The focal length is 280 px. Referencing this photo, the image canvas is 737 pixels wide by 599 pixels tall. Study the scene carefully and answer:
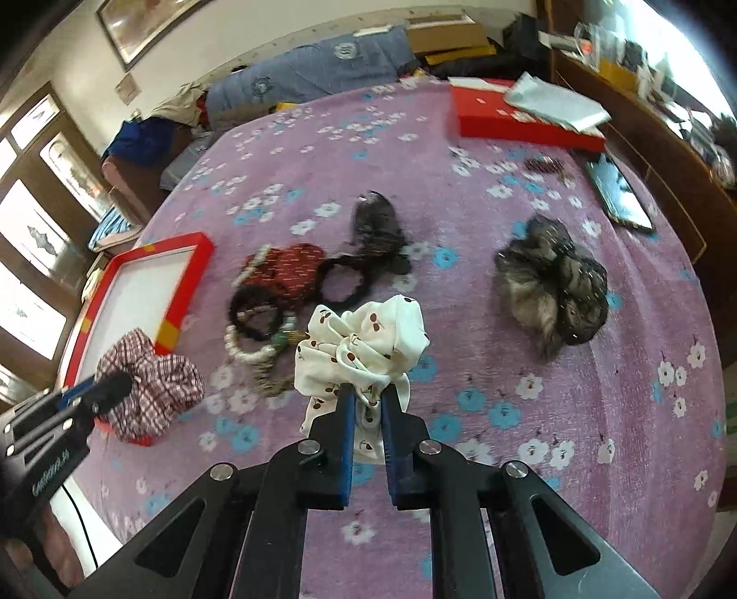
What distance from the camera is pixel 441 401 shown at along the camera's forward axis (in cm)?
17.9

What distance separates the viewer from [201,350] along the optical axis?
9.75 inches

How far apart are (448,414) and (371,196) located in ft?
0.66

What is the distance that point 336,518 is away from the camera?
15.5cm

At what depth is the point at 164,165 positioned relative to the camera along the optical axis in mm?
1310

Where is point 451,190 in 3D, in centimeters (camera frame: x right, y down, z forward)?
(9.3, -13.5, 27.0)

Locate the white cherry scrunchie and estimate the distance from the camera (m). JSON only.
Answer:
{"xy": [369, 337], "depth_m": 0.125}

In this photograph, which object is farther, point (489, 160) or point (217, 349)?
point (489, 160)

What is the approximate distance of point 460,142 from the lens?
31.5 cm

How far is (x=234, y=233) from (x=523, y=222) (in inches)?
13.12

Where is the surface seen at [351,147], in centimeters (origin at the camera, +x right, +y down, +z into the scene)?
(-1.8, -25.1, 36.2)

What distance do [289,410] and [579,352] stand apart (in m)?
0.22

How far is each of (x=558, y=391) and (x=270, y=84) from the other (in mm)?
1889

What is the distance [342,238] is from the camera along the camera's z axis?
270 mm

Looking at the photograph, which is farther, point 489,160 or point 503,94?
point 503,94

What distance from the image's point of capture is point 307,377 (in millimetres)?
131

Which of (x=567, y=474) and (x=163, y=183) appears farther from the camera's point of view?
(x=163, y=183)

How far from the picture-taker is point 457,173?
282 mm
